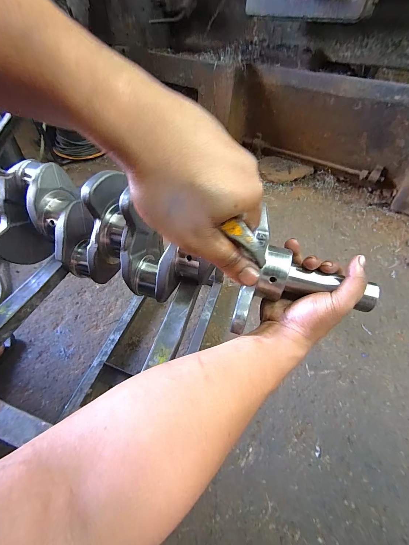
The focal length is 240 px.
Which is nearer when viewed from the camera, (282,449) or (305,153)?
(282,449)

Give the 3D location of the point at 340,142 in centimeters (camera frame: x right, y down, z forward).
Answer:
(59.6, -57.7, 115.4)

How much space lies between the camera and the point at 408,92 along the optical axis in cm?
91.9

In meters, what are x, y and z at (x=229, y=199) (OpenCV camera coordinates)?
(0.014, -0.043, 0.150)

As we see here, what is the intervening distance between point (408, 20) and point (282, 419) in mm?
1348

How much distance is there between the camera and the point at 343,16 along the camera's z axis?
873 mm

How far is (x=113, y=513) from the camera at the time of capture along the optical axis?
0.408ft

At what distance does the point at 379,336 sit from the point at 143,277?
0.682m

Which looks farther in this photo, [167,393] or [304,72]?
[304,72]

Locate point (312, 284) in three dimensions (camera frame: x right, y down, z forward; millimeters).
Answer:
(123, 16, 294)

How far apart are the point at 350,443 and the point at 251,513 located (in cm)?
24.7

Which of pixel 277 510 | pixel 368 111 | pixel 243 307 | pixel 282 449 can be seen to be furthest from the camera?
pixel 368 111

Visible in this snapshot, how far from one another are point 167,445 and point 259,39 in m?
1.607

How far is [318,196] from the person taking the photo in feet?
3.982

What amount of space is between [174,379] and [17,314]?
23.3 cm

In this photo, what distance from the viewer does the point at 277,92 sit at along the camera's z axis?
1.184 meters

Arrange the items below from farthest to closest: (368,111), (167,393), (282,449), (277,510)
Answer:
1. (368,111)
2. (282,449)
3. (277,510)
4. (167,393)

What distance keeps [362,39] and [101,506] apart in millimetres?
1489

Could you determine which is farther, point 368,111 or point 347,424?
point 368,111

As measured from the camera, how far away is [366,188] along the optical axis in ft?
4.069

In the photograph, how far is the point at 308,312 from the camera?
26.8 cm

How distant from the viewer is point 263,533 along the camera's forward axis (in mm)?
413

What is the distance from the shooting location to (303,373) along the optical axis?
61.0 cm
